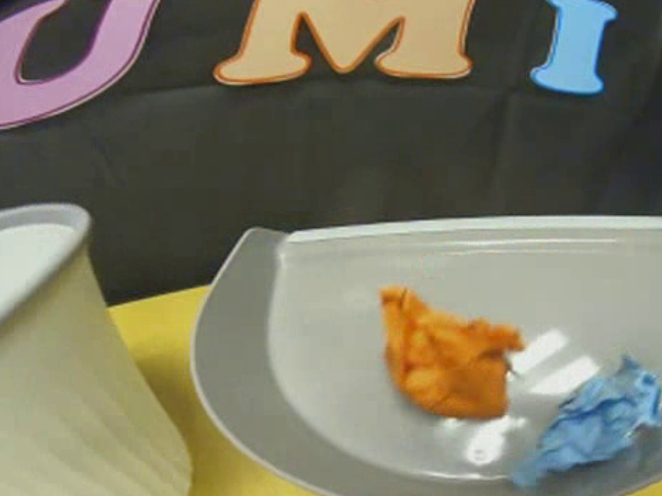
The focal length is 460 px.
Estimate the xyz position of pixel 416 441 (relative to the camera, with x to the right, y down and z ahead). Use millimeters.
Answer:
(28, 77, 144)

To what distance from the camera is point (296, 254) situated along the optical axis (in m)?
0.21

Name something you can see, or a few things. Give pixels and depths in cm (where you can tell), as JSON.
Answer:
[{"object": "grey dustpan", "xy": [333, 357], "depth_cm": 17.6}, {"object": "crumpled orange paper", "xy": [447, 357]}, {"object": "crumpled blue paper", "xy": [596, 421]}, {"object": "white paper cup", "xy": [14, 394]}]

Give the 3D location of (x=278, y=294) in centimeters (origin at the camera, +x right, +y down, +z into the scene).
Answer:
(-2.4, 2.2, 20.2)

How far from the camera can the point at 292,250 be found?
213 millimetres

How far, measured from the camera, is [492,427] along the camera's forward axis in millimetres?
138

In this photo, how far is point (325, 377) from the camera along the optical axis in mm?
171

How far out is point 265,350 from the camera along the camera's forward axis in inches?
7.20

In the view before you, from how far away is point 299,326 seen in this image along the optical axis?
0.19m

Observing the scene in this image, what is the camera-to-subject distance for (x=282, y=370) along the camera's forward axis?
0.584ft

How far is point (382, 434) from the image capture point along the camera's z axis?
0.490 ft
